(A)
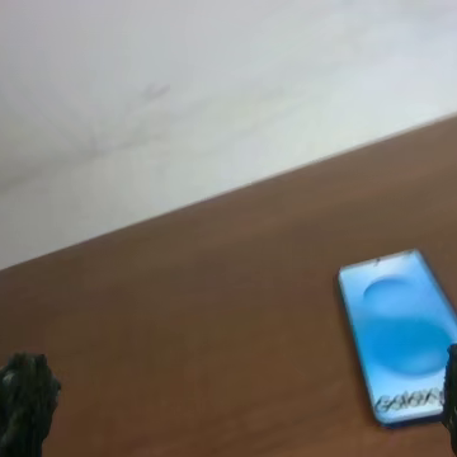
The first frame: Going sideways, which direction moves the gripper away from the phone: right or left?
left

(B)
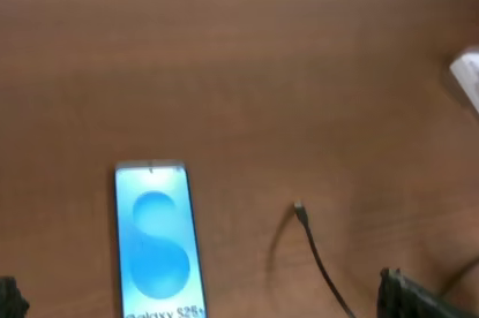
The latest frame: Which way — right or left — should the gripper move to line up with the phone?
left

